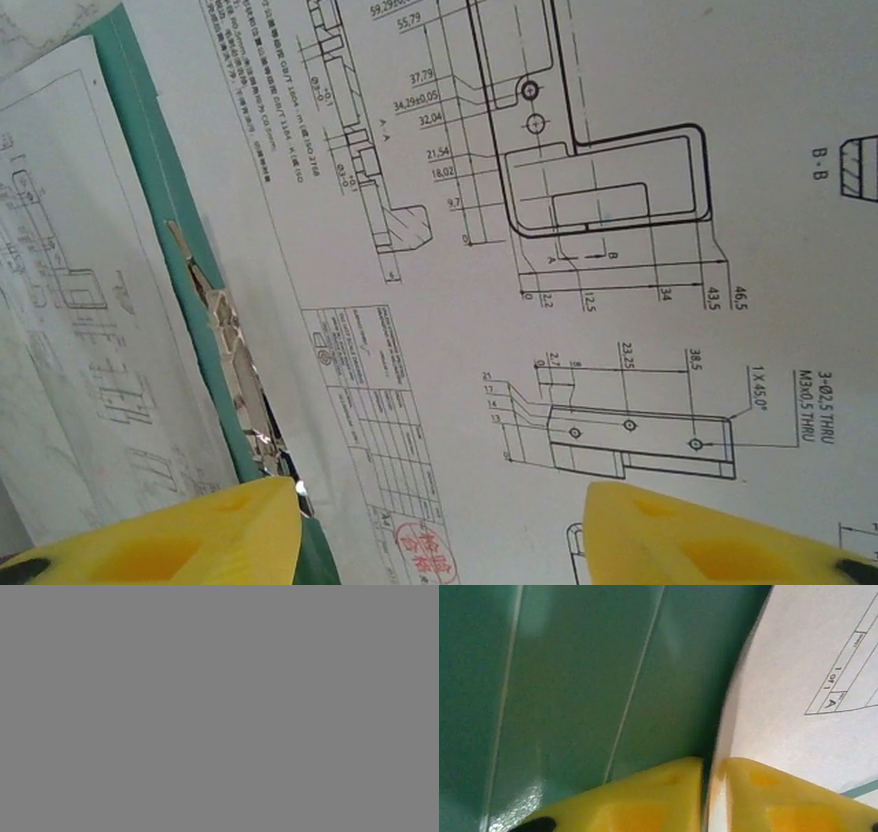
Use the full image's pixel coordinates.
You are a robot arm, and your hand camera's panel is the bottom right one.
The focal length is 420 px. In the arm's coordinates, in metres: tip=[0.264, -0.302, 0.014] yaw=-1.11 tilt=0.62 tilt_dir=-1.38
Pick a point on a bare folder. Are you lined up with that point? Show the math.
Bare folder: at (532, 608)
Spot straight below the gripper: (715, 778)
Gap right in the picture ≈ -0.027 m
Gap up in the picture ≈ 0.054 m
Picture right, in the arm's axes = (cos(yaw), sin(yaw)) = (cos(-1.11), sin(-1.11)) = (0.445, -0.896)
Picture up, in the arm's axes = (-sin(yaw), cos(yaw)) = (0.896, 0.445)
Move = gap right × picture right + gap up × picture up = -0.027 × (0.445, -0.896) + 0.054 × (0.896, 0.445) = (0.036, 0.048) m
Goal = tip + move = (0.264, -0.302) + (0.036, 0.048) = (0.300, -0.254) m
Distance to move = √(0.036² + 0.048²) = 0.060 m
Lined up (within 0.02 m)? 0.060 ≥ 0.02, so no
